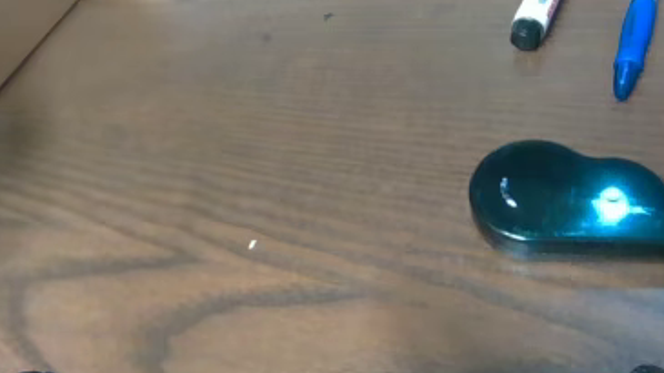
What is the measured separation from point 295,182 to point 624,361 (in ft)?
0.507

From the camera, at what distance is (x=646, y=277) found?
20.3cm

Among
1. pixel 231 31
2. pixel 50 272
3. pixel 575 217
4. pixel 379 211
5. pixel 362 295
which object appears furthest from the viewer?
pixel 231 31

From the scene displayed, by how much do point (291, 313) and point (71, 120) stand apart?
213 millimetres

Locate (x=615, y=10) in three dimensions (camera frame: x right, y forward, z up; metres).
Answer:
(0.134, 0.279, 0.084)

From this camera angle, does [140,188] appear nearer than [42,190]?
Yes

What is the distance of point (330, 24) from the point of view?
340mm

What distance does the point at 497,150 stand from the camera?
0.234 metres

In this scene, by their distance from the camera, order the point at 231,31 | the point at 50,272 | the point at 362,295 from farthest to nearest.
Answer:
the point at 231,31, the point at 50,272, the point at 362,295

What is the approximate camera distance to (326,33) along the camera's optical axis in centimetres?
33.7

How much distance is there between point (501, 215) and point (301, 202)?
9.4 cm

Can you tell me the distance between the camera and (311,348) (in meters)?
0.226

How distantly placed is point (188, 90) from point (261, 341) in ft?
0.559

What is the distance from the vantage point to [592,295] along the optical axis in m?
0.205

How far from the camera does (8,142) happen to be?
37.3 centimetres

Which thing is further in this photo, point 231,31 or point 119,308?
point 231,31

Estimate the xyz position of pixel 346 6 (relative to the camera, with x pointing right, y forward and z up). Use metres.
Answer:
(0.009, 0.346, 0.105)

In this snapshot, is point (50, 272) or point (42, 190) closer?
point (50, 272)

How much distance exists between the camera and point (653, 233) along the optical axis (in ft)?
0.644

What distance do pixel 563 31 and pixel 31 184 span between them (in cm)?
29.9

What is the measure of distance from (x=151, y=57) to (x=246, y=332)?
213 mm

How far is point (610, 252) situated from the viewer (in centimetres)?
20.4

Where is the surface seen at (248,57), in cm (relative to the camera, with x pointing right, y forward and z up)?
(-4.9, 34.7, 7.5)
